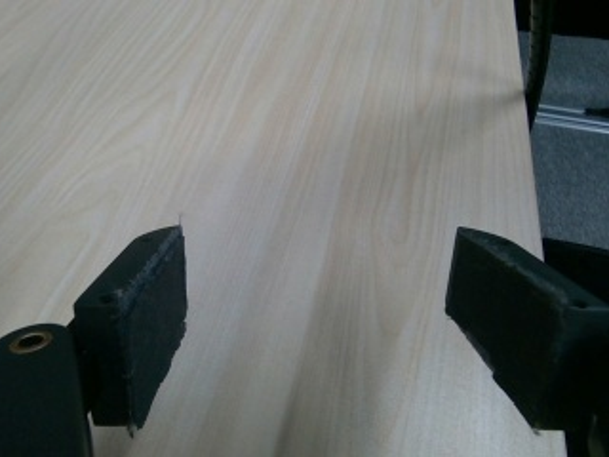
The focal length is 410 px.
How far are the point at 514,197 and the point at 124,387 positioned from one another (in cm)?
22.6

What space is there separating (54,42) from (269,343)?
31.3 cm

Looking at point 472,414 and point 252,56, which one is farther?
point 252,56

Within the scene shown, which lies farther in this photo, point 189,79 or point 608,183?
point 608,183

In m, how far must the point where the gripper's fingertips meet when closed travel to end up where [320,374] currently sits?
0.08

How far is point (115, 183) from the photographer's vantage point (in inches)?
9.31

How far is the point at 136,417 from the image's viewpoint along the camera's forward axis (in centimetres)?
7.1

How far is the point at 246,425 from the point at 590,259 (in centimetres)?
39.2

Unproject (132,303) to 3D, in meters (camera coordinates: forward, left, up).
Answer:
(0.070, 0.030, -0.013)

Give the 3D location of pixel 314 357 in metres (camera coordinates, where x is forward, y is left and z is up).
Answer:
(0.179, -0.004, -0.056)

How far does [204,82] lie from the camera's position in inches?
11.58

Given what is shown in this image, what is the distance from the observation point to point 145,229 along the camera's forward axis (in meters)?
0.22

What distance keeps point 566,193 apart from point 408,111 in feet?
3.42

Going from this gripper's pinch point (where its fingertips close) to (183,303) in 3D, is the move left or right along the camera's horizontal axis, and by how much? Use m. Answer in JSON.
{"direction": "left", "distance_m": 0.033}

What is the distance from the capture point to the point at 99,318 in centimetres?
6.6

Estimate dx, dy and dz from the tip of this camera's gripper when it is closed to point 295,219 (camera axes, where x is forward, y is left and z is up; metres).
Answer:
(0.109, 0.008, 0.012)

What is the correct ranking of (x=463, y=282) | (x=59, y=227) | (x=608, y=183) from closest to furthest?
(x=463, y=282) → (x=59, y=227) → (x=608, y=183)

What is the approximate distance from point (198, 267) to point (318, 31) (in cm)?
23.0

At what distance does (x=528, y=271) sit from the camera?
0.08 meters

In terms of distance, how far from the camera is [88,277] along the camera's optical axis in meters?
0.20

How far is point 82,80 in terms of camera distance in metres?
0.29

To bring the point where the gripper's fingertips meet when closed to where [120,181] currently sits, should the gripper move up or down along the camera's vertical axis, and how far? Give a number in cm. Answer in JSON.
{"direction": "up", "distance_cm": 3.5}

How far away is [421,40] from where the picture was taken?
326mm

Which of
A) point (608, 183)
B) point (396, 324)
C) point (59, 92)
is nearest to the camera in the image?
point (396, 324)

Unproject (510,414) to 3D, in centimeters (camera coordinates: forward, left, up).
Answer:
(16.8, -8.2, -7.4)

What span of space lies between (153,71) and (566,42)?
171.7cm

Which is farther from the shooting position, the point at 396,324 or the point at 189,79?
the point at 189,79
